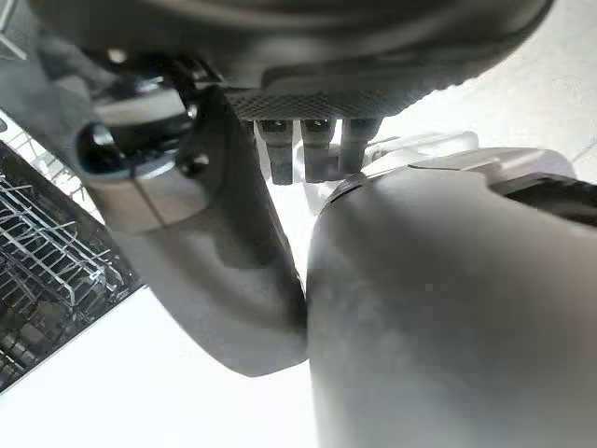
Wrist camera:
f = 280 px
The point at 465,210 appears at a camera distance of 0.074m.
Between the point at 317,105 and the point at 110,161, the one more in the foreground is the point at 110,161.
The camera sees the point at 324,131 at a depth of 0.129m.
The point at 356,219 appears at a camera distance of 0.092m.
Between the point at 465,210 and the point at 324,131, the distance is 0.076m.
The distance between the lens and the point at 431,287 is 0.062m.
